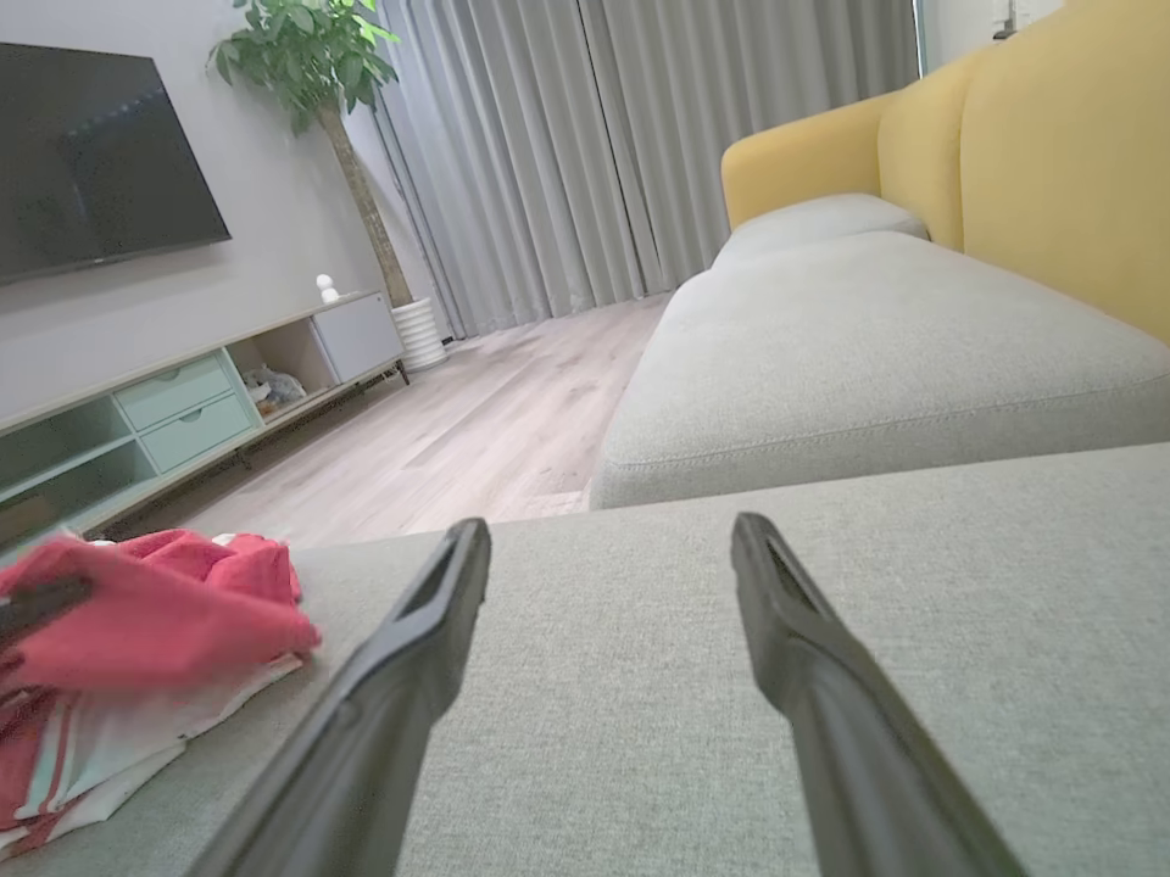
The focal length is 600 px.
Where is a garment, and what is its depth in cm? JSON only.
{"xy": [68, 716], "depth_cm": 26.3}
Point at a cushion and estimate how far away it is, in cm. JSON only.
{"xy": [864, 357], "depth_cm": 59.3}
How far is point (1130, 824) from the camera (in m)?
0.153
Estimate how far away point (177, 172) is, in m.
2.273
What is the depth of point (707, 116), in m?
3.116
